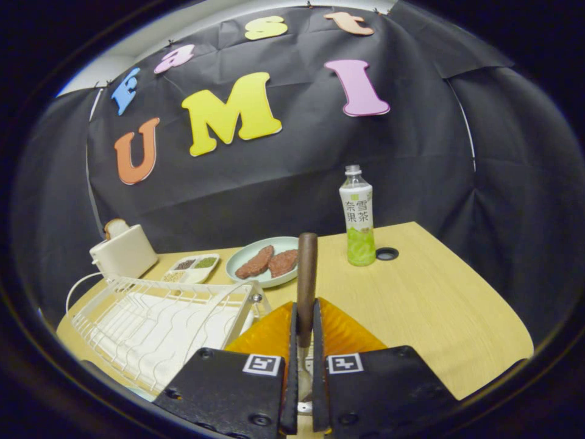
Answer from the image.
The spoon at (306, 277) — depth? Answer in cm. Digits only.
11.7
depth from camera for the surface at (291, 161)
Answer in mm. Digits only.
588
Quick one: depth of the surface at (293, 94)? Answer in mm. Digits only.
515
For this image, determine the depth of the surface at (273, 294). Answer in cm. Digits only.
32.8
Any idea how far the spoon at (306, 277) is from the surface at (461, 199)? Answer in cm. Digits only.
78.9
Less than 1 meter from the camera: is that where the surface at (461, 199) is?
yep
